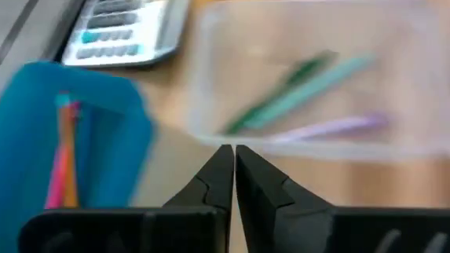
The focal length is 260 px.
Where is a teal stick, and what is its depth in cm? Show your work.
Position in the image: (294, 99)
Edges: (245, 126), (371, 56)
Size in the image = √((371 − 245)² + (126 − 56)²) = 144 px
True size ≈ 14.7 cm
Depth = focal length × true size ÷ size in the image = 260 × 14.7 ÷ 144 = 26.5 cm
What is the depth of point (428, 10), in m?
0.26
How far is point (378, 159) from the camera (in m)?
0.22
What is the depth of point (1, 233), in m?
0.22
